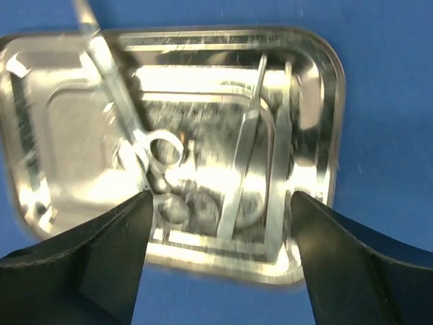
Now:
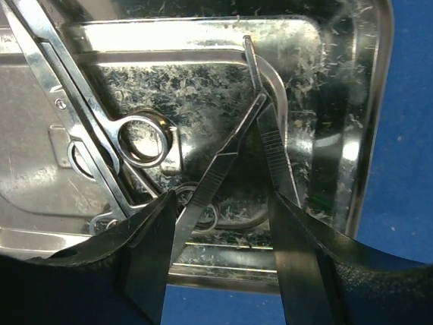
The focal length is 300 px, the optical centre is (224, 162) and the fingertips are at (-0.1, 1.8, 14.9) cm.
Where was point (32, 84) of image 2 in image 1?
[96, 108]
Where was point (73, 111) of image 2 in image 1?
[119, 125]
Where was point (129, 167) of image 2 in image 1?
[154, 171]
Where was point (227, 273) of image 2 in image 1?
[225, 270]
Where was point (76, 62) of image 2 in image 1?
[127, 92]
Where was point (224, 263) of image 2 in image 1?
[222, 259]
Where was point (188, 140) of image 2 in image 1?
[201, 154]
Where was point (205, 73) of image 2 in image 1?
[216, 106]
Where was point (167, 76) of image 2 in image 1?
[190, 107]
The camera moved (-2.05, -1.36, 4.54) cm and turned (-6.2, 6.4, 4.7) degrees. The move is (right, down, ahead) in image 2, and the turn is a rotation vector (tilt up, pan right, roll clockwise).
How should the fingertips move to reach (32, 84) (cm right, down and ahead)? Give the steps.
Same point in image 1: (96, 108)
Lens distortion: small, but the shift is too small to rely on once the turn is undone
Depth by eye ≈ 14.7 cm
Right of the camera = (x - centre x) · depth / focal length = (32 - 224) · 14.7 / 300 = -9.4 cm
Down from the camera = (y - centre y) · depth / focal length = (84 - 162) · 14.7 / 300 = -3.8 cm
From the fingertips = (right, down, depth) - fingertips = (-9.4, -3.8, 14.7) - (-0.1, 1.8, 14.9) = (-9.3, -5.6, -0.2) cm
Between the fingers? no
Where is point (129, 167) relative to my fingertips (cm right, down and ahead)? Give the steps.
Same point in image 1: (154, 171)
Lens distortion: small
Corrected for the turn = (154, 171) rotated by (6.2, -6.4, -4.7) degrees = (117, 146)
Parallax in y = 146 - 167 = -21 px
Pixels from centre = 146 - 162 = -16 px
Depth = (focal length · move down - pixels from centre · move ahead) / parallax = (300 · (-1.36) - (-16) · 4.54) / (-21) = (-408 - (-72.64)) / (-21) = -335.36 / (-21) = 16.0 cm
Right of the camera = (x - centre x) · depth / focal length = (129 - 224) · 16.0 / 300 = -5.1 cm
Down from the camera = (y - centre y) · depth / focal length = (167 - 162) · 16.0 / 300 = 0.3 cm
From the fingertips = (right, down, depth) - fingertips = (-5.1, 0.3, 16.0) - (-0.1, 1.8, 14.9) = (-5.0, -1.5, 1.1) cm
Between the fingers? no
